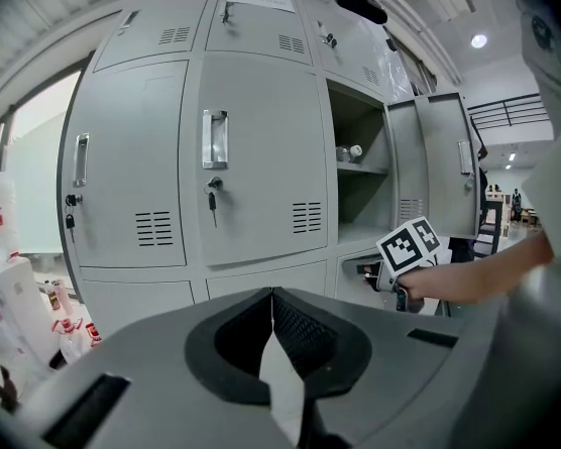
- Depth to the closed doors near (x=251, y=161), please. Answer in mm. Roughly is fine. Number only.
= 253
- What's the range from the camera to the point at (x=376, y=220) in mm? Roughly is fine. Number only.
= 540
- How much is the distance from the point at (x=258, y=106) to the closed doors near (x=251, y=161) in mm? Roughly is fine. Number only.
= 117
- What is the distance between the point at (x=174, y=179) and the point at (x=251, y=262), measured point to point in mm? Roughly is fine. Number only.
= 208
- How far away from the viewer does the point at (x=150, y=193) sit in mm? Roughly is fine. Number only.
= 207
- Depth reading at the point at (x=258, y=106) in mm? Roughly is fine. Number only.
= 242
